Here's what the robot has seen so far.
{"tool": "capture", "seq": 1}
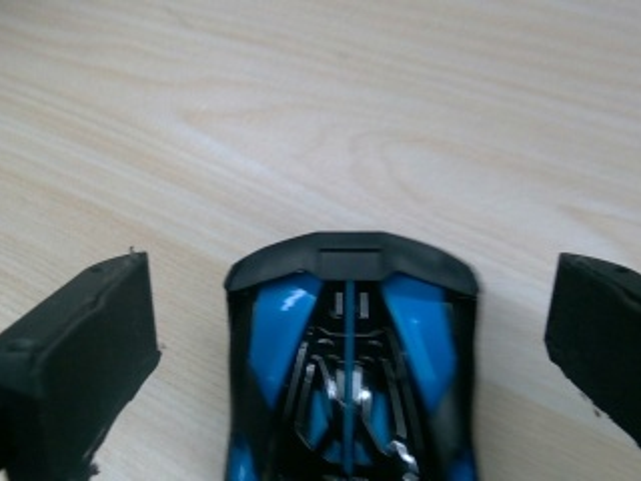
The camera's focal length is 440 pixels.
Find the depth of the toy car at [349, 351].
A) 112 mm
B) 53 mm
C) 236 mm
A) 112 mm

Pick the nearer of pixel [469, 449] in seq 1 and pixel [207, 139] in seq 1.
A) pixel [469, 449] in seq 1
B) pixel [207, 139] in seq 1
A) pixel [469, 449] in seq 1

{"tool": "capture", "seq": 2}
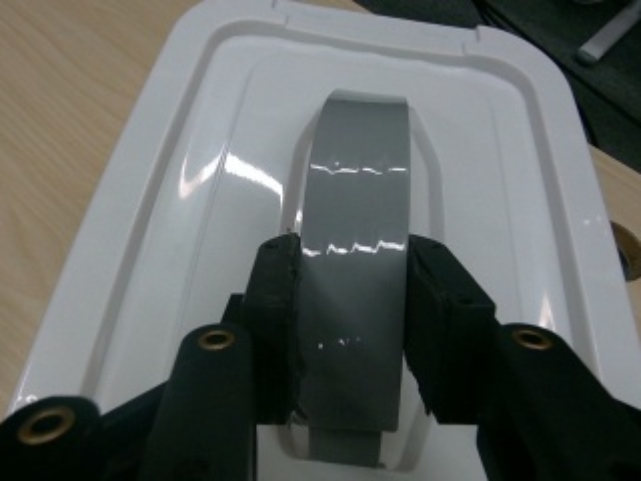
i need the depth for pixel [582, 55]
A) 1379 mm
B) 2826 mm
A) 1379 mm

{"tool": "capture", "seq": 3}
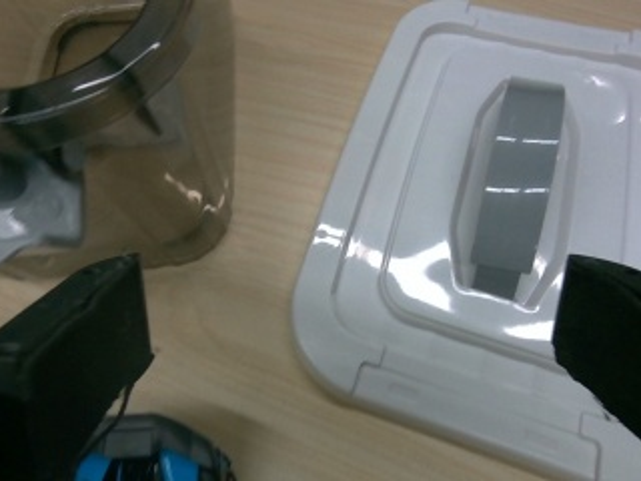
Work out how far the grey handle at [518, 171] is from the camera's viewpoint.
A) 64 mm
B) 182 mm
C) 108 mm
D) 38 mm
B) 182 mm

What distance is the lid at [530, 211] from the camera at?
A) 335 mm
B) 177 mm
B) 177 mm

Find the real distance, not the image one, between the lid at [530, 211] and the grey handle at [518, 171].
18 mm.

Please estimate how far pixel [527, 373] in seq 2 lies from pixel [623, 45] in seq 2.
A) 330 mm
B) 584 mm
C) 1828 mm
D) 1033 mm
C) 1828 mm

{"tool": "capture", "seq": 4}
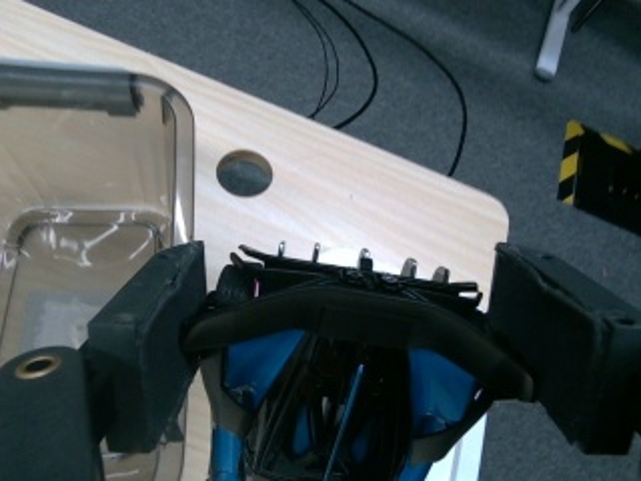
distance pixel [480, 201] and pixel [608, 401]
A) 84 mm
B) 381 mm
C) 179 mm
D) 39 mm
B) 381 mm

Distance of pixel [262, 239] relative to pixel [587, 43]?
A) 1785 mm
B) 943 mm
A) 1785 mm

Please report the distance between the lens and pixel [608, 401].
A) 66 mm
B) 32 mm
A) 66 mm

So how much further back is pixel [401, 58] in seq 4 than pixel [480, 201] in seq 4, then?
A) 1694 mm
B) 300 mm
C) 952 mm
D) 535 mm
C) 952 mm

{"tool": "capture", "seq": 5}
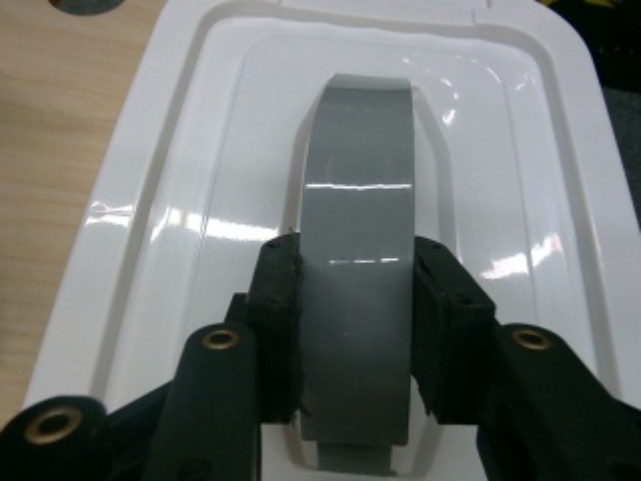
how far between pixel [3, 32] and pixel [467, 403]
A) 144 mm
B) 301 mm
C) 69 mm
B) 301 mm

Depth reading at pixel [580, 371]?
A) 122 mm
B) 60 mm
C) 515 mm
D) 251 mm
B) 60 mm

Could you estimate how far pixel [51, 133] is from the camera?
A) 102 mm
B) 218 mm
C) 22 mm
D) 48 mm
B) 218 mm

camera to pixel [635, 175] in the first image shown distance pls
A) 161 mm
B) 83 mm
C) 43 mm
A) 161 mm

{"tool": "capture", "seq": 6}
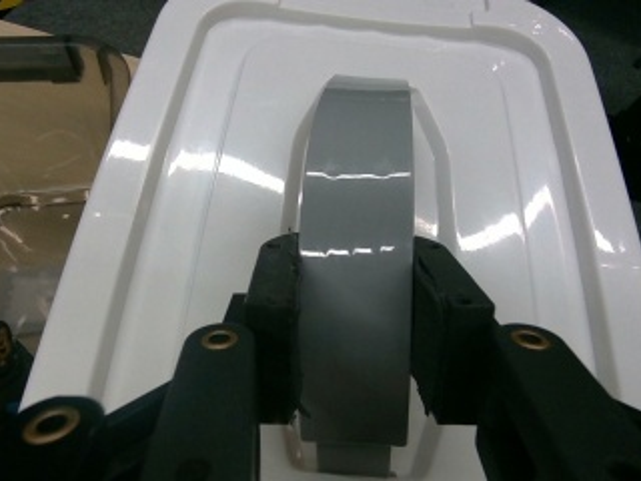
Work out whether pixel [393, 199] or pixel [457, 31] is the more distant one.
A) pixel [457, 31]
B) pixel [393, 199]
A) pixel [457, 31]

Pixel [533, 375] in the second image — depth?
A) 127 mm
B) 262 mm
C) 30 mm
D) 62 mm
D) 62 mm

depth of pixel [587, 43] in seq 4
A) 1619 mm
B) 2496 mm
A) 1619 mm

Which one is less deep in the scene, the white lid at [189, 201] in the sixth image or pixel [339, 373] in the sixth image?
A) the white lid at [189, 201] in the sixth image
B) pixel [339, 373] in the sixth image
B) pixel [339, 373] in the sixth image

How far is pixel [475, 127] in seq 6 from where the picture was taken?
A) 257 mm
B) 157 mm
B) 157 mm

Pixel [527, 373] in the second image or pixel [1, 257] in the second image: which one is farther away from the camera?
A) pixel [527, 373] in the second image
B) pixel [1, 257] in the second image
B) pixel [1, 257] in the second image

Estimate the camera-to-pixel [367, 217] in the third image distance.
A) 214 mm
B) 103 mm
A) 214 mm

